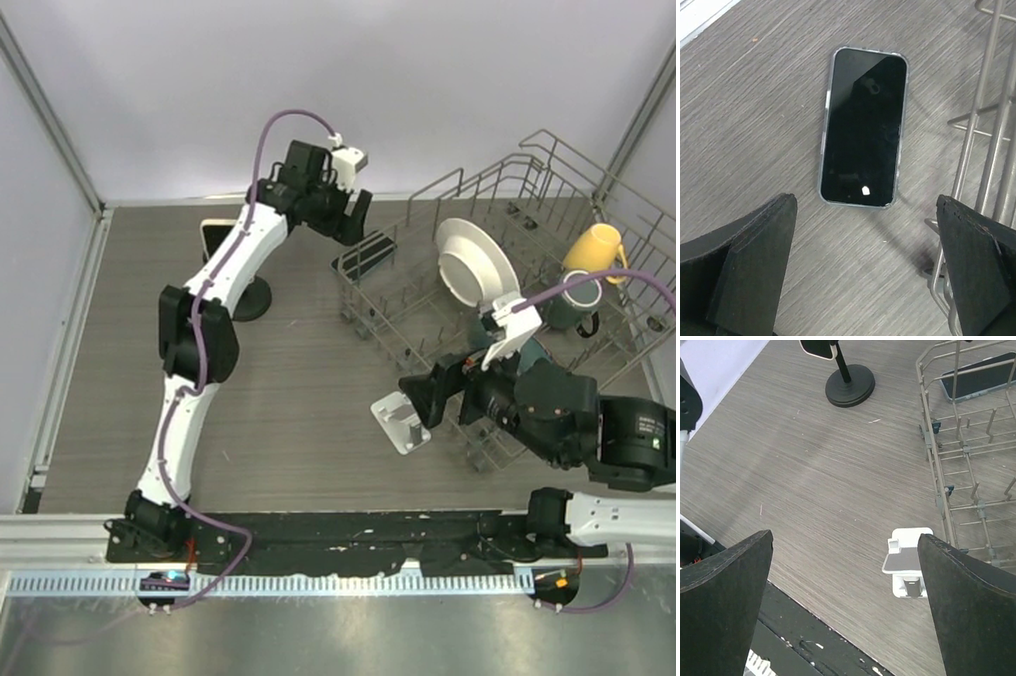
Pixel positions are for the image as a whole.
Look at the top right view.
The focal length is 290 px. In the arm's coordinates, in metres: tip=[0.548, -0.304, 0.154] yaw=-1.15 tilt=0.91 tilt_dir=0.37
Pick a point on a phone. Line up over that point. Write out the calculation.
Phone: at (863, 126)
Where the gripper would land: (857, 187)
Gap right in the image ~ 0.005 m
Gap up in the image ~ 0.058 m
Image right, in the arm's axes = (cos(yaw), sin(yaw)) = (cos(-1.15), sin(-1.15)) = (0.408, -0.913)
Image up, in the arm's axes = (-sin(yaw), cos(yaw)) = (0.913, 0.408)
Move = gap right * image right + gap up * image up = 0.005 * (0.408, -0.913) + 0.058 * (0.913, 0.408) = (0.055, 0.019) m
Target = tip + move = (0.548, -0.304) + (0.055, 0.019) = (0.603, -0.285) m
Distance to move = sqrt(0.055**2 + 0.019**2) = 0.058 m
Already lined up (within 0.02 m)? 0.058 >= 0.02, so no
